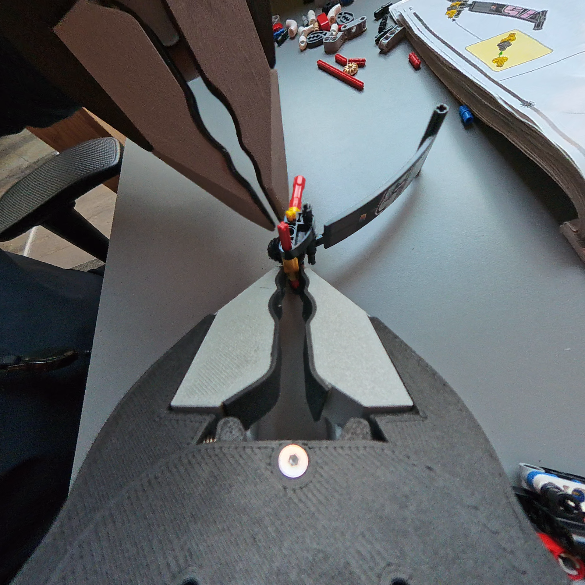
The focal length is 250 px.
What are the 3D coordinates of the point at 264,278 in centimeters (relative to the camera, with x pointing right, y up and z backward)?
(-1.4, 0.7, -12.1)

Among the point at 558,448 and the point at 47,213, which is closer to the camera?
the point at 558,448

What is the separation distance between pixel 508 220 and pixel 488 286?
1.67 inches

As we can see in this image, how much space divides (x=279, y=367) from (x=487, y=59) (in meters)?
0.232

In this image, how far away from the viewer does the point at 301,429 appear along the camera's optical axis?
138 mm

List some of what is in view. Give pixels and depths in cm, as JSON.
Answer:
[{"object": "long curved black plastic blade", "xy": [396, 189], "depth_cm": 14.1}, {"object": "thick open instruction booklet", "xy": [507, 105], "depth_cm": 13.8}, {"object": "grey desk", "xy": [443, 316], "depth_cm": 13.4}]

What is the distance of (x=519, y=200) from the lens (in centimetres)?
14.1

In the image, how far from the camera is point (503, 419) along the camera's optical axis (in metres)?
0.113

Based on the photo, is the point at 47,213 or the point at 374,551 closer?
the point at 374,551

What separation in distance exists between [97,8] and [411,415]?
0.156m

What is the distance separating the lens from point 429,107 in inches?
7.15

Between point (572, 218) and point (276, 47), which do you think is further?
point (276, 47)

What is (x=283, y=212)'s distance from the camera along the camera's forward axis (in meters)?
0.127

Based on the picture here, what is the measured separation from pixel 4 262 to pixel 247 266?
0.883ft

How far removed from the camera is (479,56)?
0.531 ft

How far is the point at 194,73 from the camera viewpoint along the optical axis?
11.9cm

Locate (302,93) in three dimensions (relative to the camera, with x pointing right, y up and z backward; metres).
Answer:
(0.009, 0.187, -0.230)

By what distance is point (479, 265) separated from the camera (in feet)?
0.449
